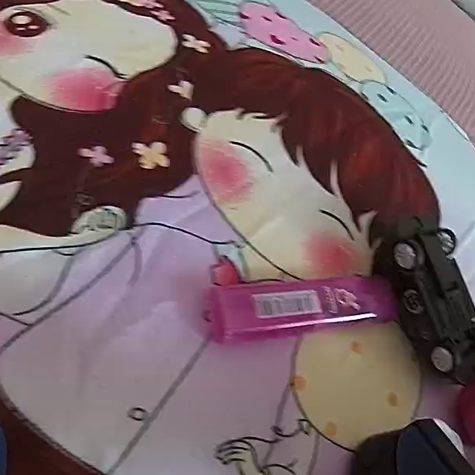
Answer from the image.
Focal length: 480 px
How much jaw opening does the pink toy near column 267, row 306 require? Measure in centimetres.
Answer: The span of the pink toy near column 267, row 306 from edge to edge is 1.7cm.
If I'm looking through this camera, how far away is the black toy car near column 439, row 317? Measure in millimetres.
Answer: The distance from the camera to the black toy car near column 439, row 317 is 172mm.
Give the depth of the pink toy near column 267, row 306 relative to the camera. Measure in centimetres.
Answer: The pink toy near column 267, row 306 is at a depth of 15.6cm.
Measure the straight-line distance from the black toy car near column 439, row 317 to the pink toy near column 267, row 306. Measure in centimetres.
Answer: The distance separating the black toy car near column 439, row 317 and the pink toy near column 267, row 306 is roughly 7.5cm.
